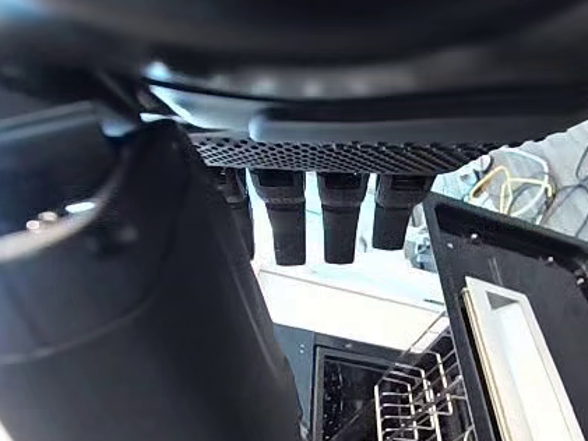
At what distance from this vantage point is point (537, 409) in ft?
0.785

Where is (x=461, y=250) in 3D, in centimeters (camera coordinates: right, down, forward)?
(13.7, 2.5, 33.3)

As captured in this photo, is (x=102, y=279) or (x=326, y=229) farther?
(x=326, y=229)

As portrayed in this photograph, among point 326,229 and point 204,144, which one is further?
point 326,229

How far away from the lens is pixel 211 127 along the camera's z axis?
2.55 inches

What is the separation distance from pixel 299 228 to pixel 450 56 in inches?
4.73

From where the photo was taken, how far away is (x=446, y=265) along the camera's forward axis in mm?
313

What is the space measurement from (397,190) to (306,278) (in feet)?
1.826

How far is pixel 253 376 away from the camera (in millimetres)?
66

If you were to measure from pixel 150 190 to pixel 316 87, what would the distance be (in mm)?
24

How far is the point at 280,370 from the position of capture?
7.7 centimetres

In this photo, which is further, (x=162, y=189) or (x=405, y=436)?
(x=405, y=436)

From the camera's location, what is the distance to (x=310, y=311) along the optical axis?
657 mm

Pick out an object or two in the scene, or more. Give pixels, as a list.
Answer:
- lowered dishwasher door [549,397]

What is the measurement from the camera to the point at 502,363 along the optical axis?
0.824 feet

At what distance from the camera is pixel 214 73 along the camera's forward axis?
0.052m

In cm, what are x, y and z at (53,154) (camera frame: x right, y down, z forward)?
(-2.7, -0.8, 5.2)

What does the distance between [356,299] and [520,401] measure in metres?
0.450
